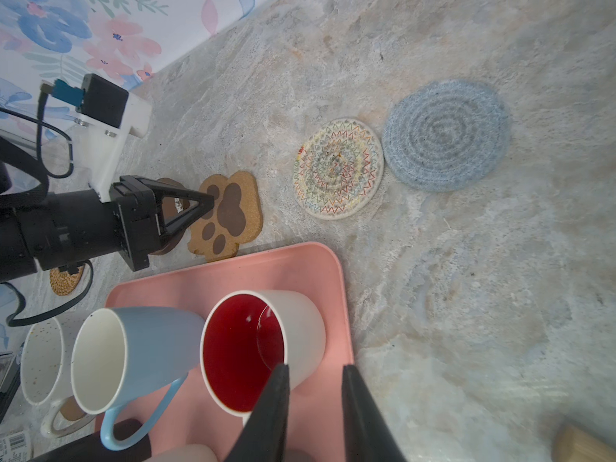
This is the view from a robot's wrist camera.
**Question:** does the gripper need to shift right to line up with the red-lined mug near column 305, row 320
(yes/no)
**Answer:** No

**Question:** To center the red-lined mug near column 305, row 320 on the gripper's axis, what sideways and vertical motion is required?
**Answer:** Move the gripper 13 mm to the left and 75 mm down.

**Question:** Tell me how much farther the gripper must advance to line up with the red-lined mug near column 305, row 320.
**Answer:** 105 mm or so.

